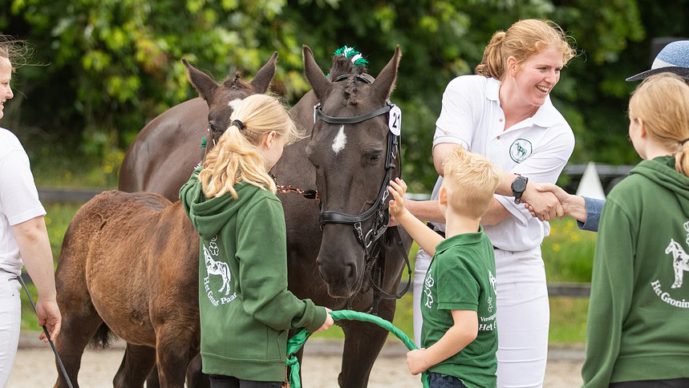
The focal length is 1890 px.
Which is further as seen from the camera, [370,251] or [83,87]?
[83,87]

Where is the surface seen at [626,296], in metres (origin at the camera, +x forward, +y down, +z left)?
(5.29, 0.29, -0.79)

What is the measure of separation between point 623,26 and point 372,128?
24.2 m

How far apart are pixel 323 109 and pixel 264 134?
32.5 inches

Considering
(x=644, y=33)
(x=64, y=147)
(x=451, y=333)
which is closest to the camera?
(x=451, y=333)

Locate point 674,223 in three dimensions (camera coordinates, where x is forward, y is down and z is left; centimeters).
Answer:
(533, 8, -93)

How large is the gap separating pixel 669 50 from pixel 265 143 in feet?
4.92

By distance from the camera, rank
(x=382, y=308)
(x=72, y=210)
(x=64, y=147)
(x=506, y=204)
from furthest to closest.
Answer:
(x=64, y=147) → (x=72, y=210) → (x=382, y=308) → (x=506, y=204)

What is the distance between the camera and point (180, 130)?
1226 cm

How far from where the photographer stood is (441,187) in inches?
288

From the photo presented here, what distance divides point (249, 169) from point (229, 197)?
12 cm

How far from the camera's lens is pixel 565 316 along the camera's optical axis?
19.8 meters

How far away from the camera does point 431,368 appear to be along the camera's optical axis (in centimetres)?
617

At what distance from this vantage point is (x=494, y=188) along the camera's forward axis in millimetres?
6070

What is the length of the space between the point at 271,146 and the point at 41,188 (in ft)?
43.6

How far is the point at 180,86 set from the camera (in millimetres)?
20701

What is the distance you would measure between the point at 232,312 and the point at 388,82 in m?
1.43

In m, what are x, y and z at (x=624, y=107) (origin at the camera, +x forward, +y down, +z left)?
(35.21, -1.62, -5.21)

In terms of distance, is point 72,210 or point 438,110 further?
point 438,110

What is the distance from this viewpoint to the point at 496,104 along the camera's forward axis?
7498 millimetres

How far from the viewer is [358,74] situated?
770 cm

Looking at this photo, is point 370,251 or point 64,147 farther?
point 64,147

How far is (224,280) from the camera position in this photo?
254 inches
